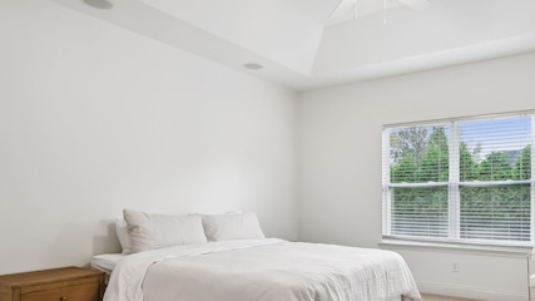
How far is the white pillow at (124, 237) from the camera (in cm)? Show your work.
Edges: (118, 218), (127, 254)
Actual span ≈ 32.5 cm
Span in the image = sqrt((127 - 118)^2 + (254 - 218)^2) = 37 px
Focal length ≈ 410 px
Depth = focal length * actual span / span in the image = 410 * 32.5 / 37 = 360.1 cm
